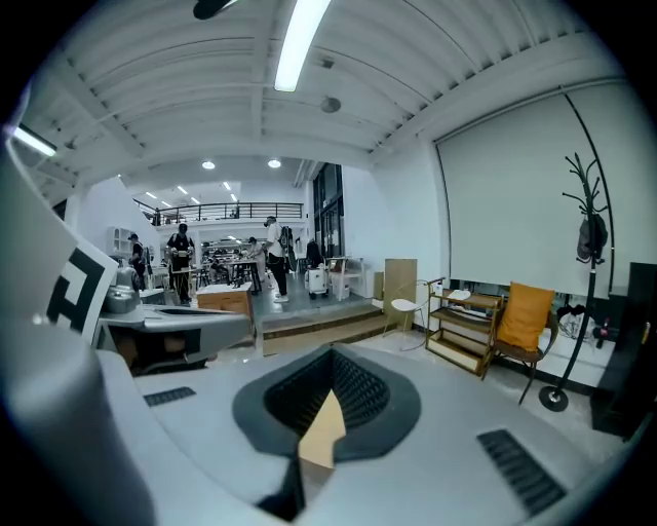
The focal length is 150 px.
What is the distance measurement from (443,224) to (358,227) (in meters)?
1.823

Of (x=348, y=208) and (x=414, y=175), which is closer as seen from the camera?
(x=414, y=175)

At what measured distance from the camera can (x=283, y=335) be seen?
1.824 metres

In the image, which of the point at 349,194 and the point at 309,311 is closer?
the point at 309,311

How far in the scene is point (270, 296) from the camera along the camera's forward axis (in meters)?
3.062

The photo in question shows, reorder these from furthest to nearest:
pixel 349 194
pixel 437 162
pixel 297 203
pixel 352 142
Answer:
pixel 297 203 → pixel 349 194 → pixel 352 142 → pixel 437 162

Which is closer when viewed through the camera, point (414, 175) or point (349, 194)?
point (414, 175)

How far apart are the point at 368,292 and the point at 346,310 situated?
2.032ft

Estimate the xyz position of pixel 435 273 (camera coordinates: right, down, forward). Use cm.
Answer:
(127.6, 10.0, 169.1)

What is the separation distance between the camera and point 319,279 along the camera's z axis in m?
2.862

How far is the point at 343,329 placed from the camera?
2.005 meters

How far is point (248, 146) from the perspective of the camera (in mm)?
1702

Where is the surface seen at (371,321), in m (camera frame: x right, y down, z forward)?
(0.589, 0.825, 2.195)

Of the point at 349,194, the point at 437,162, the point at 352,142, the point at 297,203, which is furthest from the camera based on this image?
the point at 297,203

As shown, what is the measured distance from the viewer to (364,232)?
3.036 metres

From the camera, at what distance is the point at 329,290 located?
127.86 inches

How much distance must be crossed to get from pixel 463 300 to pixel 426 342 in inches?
27.20

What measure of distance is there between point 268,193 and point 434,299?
17.030 feet

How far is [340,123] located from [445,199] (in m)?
1.770

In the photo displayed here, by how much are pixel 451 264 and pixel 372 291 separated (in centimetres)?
142.5

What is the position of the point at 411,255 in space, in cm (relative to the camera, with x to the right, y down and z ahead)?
(111.6, -14.4, 203.2)

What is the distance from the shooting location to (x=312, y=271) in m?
2.821

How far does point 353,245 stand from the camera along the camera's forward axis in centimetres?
346.3
